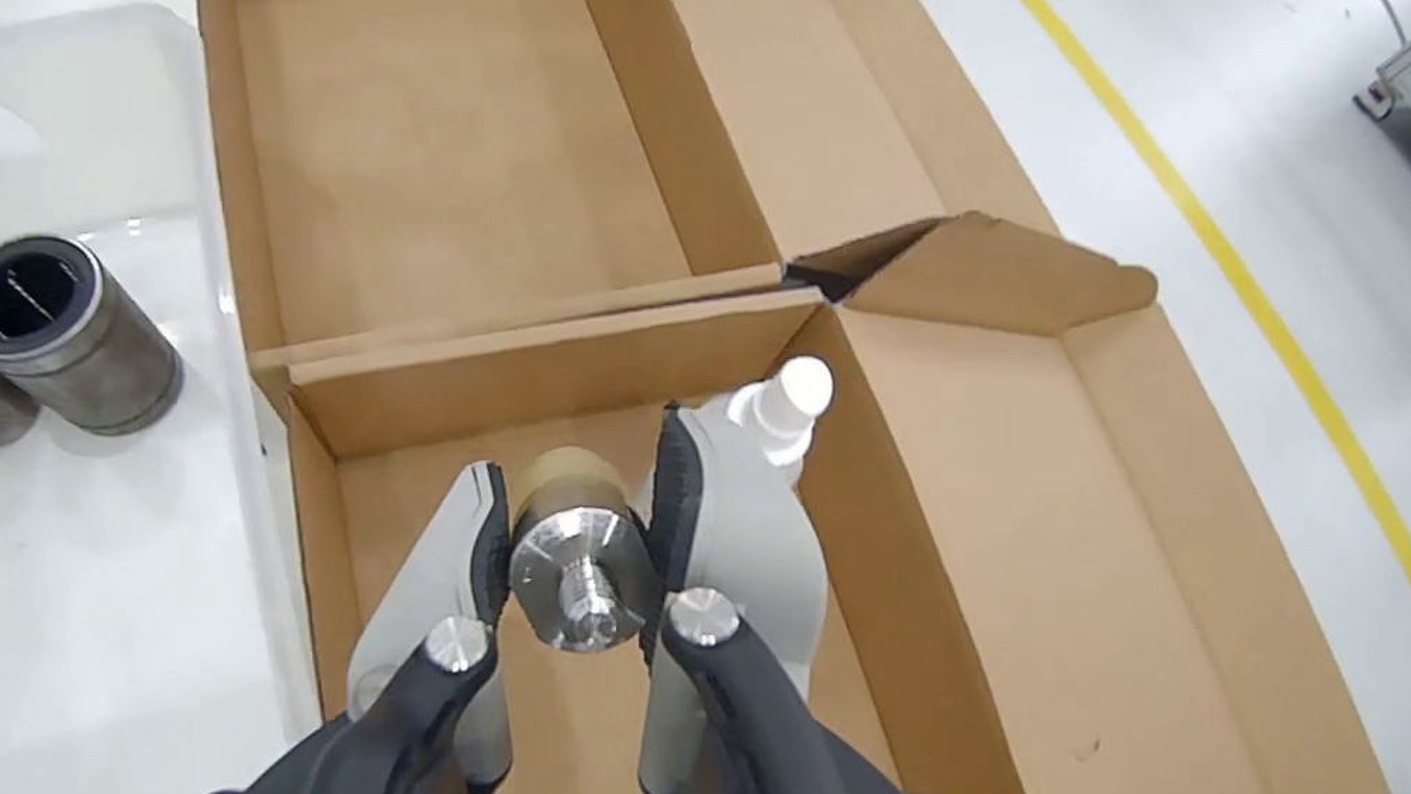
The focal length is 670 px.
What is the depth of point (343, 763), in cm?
7.2
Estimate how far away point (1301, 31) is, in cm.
190.0
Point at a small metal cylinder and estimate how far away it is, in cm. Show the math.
Position in the image: (37, 306)
Opposite edges: (17, 382), (124, 290)
Size in pixels = sqrt((124 - 17)^2 + (382 - 290)^2) = 141 px
Physical size: about 4.7 cm
Depth = focal length * physical size / size in pixels = 670 * 4.7 / 141 = 22.3 cm
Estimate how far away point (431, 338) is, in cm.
24.3
